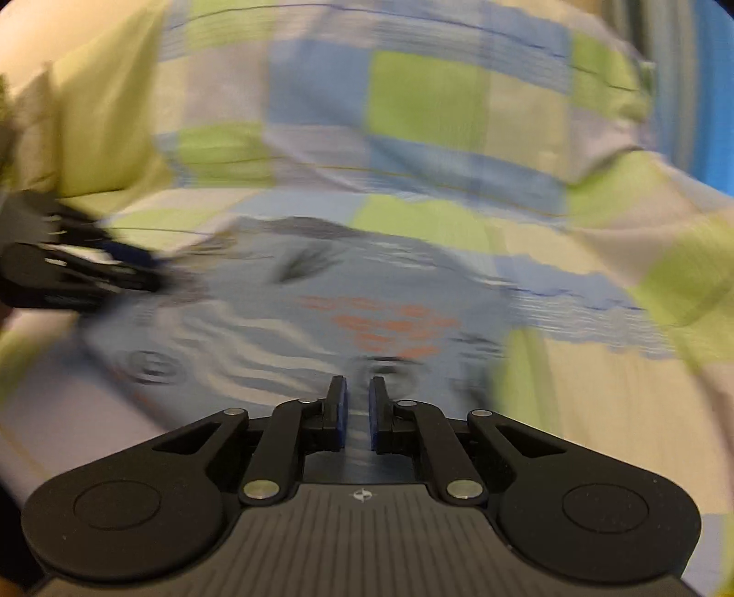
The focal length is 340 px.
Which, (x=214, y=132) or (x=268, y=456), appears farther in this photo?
(x=214, y=132)

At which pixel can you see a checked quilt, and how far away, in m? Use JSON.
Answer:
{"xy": [427, 101], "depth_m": 0.429}

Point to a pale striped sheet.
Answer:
(41, 413)

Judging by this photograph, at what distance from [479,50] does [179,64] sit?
48.5 cm

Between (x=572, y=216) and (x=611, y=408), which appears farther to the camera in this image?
(x=572, y=216)

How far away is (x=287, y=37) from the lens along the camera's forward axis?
380 mm

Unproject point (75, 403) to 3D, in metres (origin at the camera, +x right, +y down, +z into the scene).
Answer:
(-0.172, 0.052, 0.145)

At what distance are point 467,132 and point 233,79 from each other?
37.2 cm

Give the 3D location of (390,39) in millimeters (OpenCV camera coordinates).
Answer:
(36, -407, 384)

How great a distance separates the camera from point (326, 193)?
49.0cm

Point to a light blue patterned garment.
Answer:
[367, 299]

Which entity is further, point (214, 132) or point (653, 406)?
point (214, 132)

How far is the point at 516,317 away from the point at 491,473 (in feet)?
0.705

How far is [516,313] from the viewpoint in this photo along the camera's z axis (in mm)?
262

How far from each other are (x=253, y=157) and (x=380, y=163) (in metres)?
0.199

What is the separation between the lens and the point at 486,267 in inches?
12.77

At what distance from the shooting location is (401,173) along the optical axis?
19.31 inches

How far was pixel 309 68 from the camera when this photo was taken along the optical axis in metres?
0.408

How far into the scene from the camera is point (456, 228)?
41.7 cm

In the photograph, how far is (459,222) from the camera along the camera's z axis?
17.22 inches
